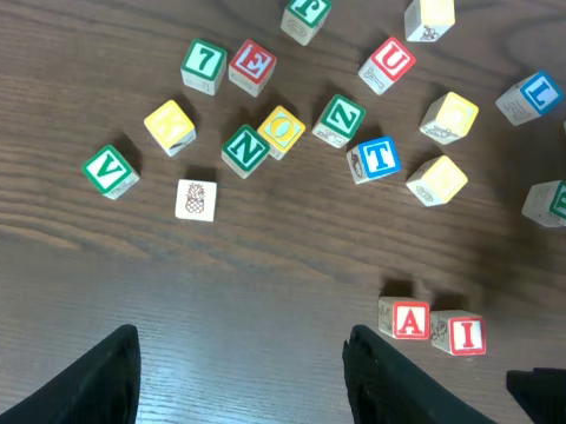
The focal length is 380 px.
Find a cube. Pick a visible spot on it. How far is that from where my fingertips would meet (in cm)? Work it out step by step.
Where the fingertips would meet: at (235, 347), depth ≈ 9.5 cm
Cube: at (532, 98), depth ≈ 32.7 cm
Forward = object depth - fingertip depth = 32.7 - 9.5 = 23.2 cm
Right of the fingertips ≈ 25.4 cm
Down from the fingertips ≈ -13.2 cm
Distance = sqrt(forward^2 + right^2 + down^2) = sqrt(23.2^2 + 25.4^2 + (-13.2)^2) = 36.8 cm
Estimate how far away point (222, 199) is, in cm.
33.5
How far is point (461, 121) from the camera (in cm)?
32.1
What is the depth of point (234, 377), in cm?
32.4
